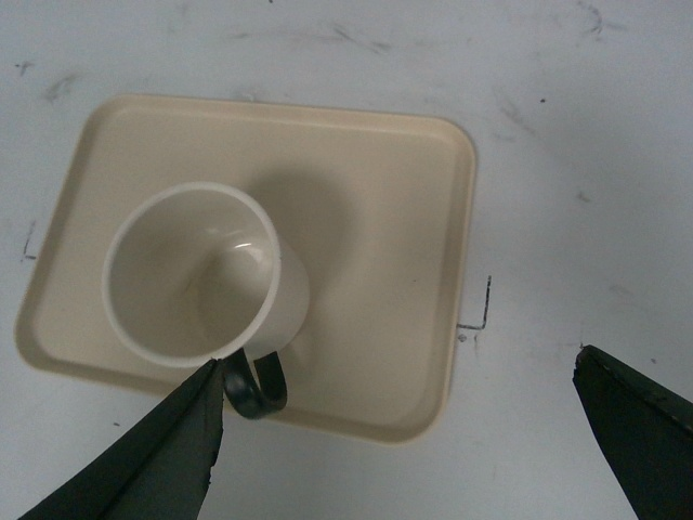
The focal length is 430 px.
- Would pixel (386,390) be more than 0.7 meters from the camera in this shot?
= no
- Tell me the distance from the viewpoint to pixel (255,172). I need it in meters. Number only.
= 0.324
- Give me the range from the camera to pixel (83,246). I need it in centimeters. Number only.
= 32.8
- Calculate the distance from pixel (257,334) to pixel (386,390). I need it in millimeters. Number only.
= 98
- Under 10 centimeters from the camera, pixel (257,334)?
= no
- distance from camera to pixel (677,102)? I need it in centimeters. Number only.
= 29.5
